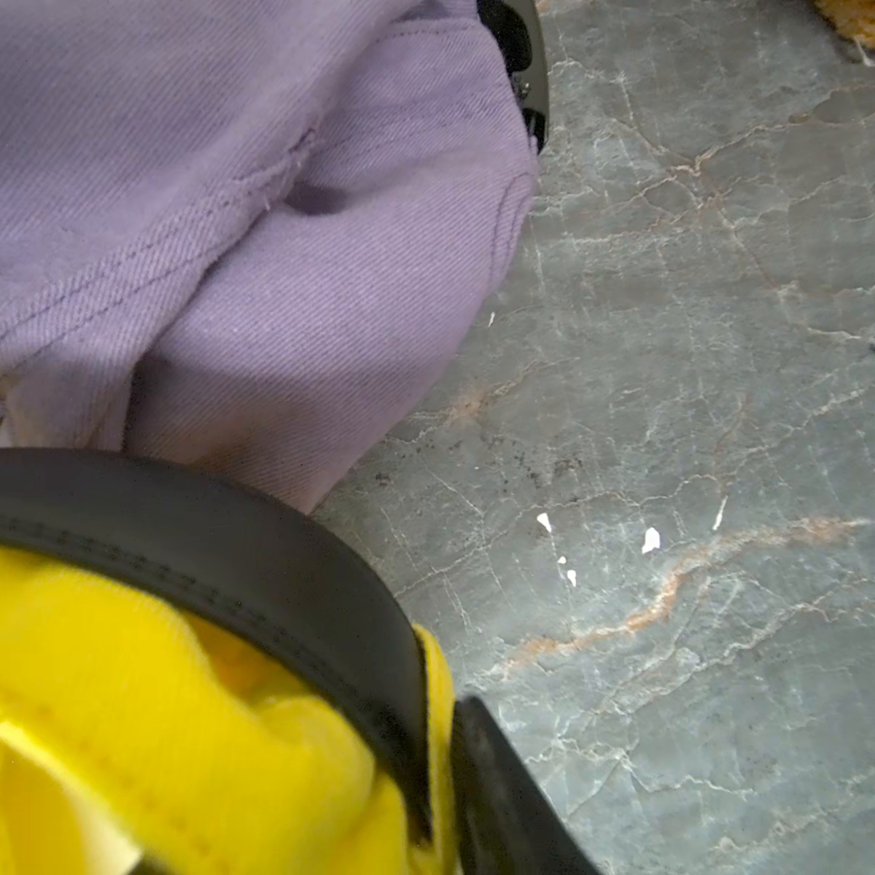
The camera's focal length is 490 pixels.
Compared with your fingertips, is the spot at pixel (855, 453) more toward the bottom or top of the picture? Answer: top
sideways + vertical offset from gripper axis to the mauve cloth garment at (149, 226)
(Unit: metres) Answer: 0.054 to the left, 0.078 up
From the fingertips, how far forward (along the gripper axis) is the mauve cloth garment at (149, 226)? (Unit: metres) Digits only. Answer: 0.064
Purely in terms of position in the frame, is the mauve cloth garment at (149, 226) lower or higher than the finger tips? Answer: higher
